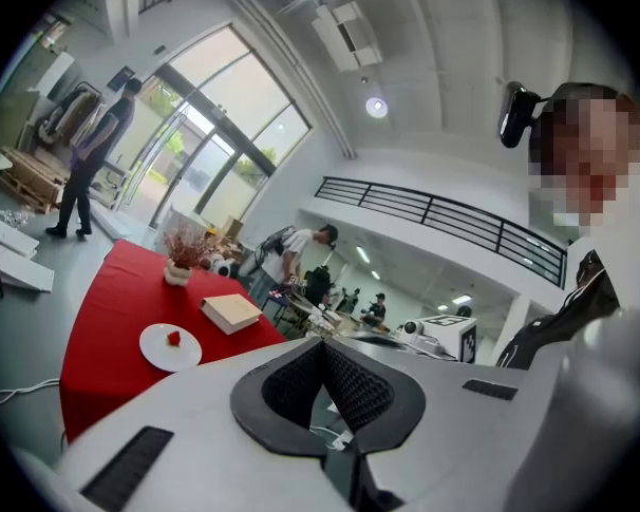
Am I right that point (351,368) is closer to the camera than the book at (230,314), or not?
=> yes
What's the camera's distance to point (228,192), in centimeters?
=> It's roughly 304.7 cm from the lens.
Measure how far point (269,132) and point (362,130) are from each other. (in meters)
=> It's about 2.876 m.
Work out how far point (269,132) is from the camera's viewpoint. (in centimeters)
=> Approximately 308.6 cm.
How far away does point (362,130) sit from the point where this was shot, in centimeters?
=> Its depth is about 414.3 cm.
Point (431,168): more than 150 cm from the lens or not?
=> yes
